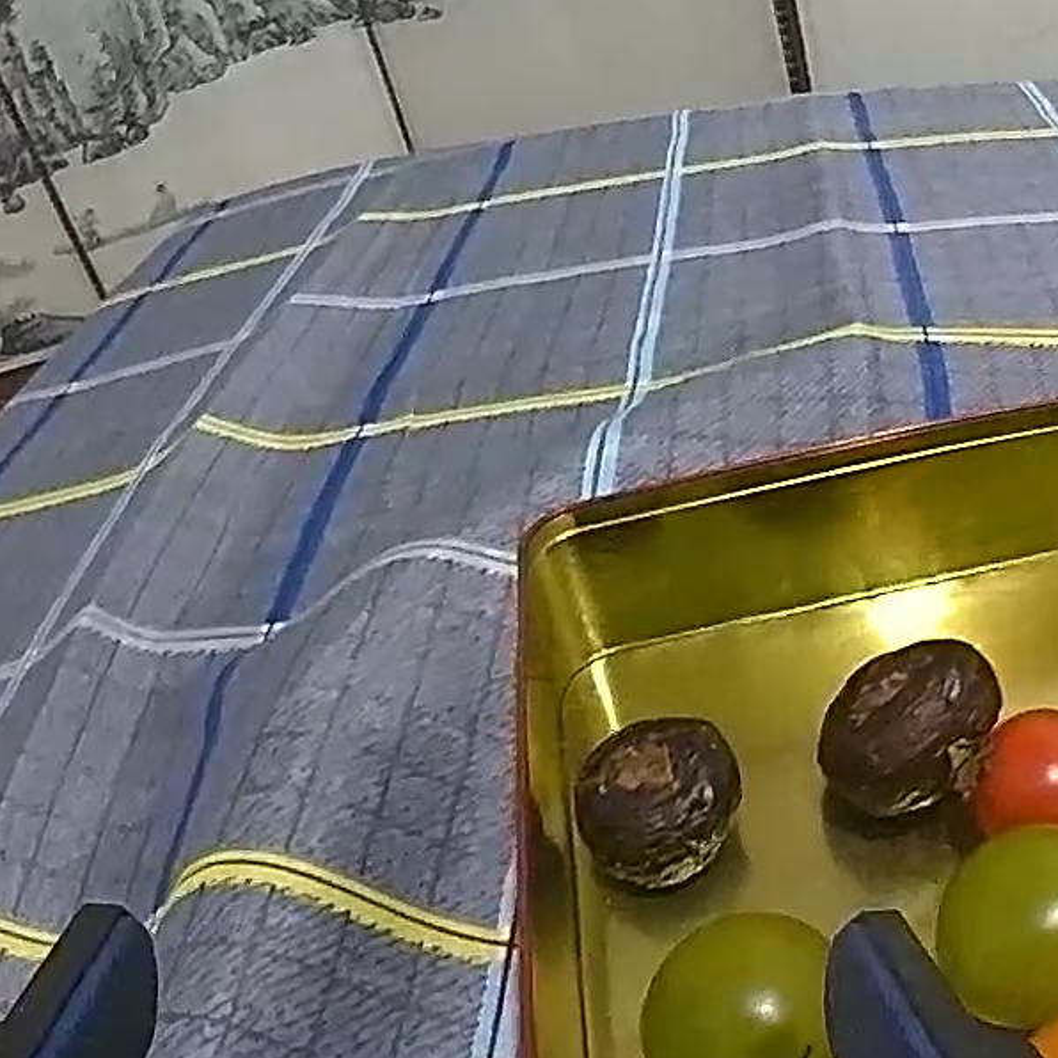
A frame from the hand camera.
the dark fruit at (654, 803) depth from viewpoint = 210mm
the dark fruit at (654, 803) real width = 34mm
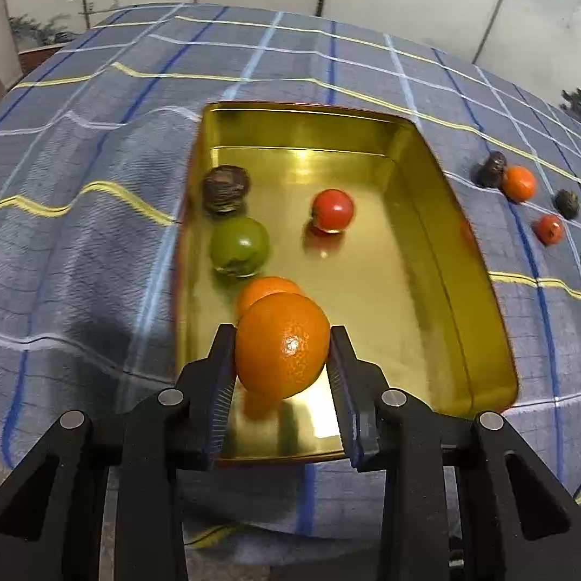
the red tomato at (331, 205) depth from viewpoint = 218mm
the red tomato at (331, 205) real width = 29mm
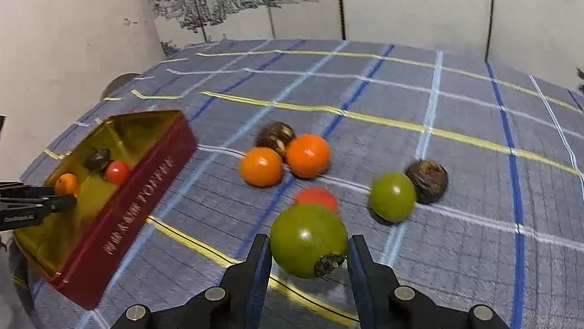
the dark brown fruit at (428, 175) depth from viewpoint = 201mm
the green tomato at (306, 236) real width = 33mm
